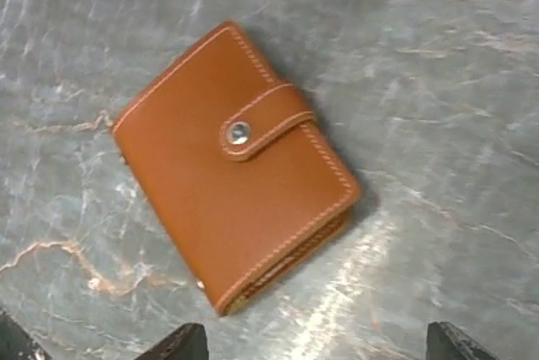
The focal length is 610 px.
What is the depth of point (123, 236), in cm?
28.8
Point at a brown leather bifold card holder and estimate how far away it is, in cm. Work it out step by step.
Location: (243, 177)
Endpoints: (156, 212), (312, 114)
Size in the image = √((312 - 156)² + (212 - 114)²) = 184 px
Actual size ≈ 8.0 cm
Depth = focal length · actual size / size in the image = 610 · 8.0 / 184 = 26.5 cm
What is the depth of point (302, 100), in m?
0.248
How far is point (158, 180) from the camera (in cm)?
26.5
